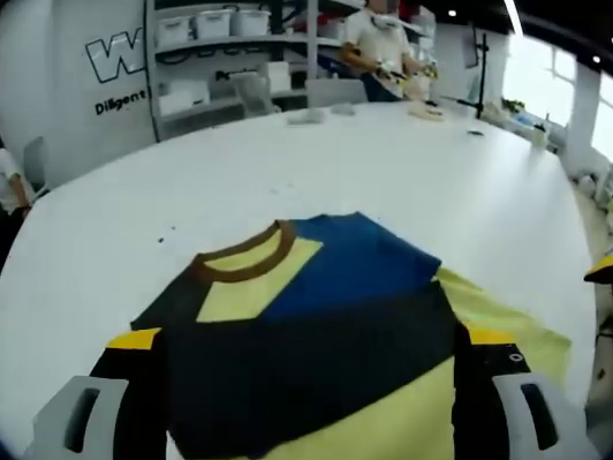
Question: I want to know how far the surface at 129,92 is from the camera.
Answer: The camera is 61.1 in from the surface at 129,92.

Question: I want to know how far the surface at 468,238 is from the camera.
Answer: The camera is 12.4 in from the surface at 468,238.

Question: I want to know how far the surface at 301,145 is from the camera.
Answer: The camera is 24.0 in from the surface at 301,145.

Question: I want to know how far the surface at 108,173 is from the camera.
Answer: The camera is 21.3 in from the surface at 108,173.

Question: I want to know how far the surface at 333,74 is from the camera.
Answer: The camera is 102.4 in from the surface at 333,74.

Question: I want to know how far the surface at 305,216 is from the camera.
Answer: The camera is 14.2 in from the surface at 305,216.

